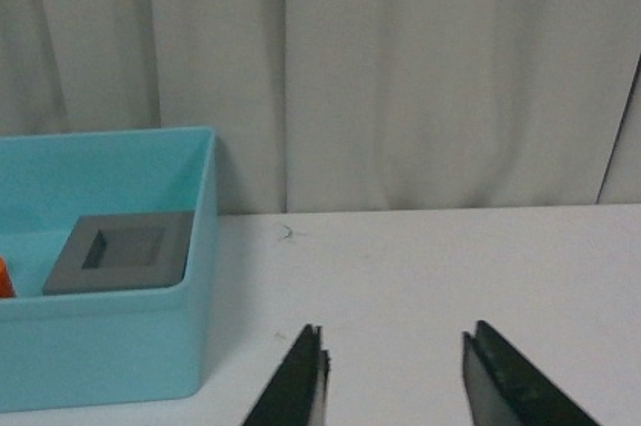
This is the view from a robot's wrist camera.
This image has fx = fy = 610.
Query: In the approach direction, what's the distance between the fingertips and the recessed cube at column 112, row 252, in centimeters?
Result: Close to 29.2 centimeters.
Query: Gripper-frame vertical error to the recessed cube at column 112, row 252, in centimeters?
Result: It's 18.9 centimeters down in the gripper's frame.
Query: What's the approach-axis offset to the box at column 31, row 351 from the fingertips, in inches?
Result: Looks like 7.9 inches.
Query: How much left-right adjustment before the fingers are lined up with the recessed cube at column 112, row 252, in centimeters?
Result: That's 16.2 centimeters to the left.
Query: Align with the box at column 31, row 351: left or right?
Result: Hmm, left.
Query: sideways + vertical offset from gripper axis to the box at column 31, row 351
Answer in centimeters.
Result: Go 18.7 centimeters to the left and 20.0 centimeters down.
